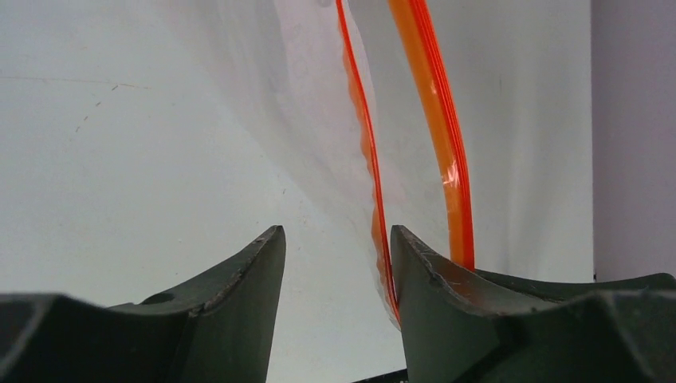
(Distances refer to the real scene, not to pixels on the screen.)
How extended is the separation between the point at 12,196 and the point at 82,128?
7.2 cm

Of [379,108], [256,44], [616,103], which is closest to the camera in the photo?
[256,44]

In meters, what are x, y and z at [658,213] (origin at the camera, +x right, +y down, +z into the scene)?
(0.554, 0.037, 0.593)

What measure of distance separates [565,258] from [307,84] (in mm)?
520

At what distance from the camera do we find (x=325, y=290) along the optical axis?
0.381m

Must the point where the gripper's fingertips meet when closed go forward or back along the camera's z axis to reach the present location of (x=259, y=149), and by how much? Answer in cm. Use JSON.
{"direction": "forward", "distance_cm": 20.0}

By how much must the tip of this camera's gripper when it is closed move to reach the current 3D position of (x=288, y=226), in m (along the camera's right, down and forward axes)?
(-0.053, 0.017, 0.214)

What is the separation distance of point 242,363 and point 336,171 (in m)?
0.310

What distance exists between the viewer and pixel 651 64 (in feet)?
1.965

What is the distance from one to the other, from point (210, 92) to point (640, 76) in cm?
73.3

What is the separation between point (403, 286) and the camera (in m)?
0.118

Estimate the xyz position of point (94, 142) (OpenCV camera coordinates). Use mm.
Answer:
(-207, -42, 287)

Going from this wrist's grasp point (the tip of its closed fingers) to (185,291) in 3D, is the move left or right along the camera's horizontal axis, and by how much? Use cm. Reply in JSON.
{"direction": "left", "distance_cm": 3.5}

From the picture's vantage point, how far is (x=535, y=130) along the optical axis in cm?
54.9

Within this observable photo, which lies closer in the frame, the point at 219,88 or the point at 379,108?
the point at 219,88

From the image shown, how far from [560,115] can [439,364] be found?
2.084 ft

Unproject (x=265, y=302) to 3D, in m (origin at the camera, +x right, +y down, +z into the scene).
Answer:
(-0.024, 0.035, 0.110)

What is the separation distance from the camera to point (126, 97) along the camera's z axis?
0.975ft

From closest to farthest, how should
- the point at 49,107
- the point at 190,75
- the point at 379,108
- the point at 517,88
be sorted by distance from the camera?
the point at 49,107
the point at 190,75
the point at 379,108
the point at 517,88

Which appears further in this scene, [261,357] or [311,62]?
[311,62]

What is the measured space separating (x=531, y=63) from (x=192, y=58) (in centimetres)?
50.8

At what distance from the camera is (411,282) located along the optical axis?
0.105 metres

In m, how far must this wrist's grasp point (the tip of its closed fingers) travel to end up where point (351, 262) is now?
0.254

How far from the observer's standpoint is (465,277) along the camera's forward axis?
9.2 cm

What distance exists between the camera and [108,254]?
29.0cm

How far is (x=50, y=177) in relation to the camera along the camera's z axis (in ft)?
0.895
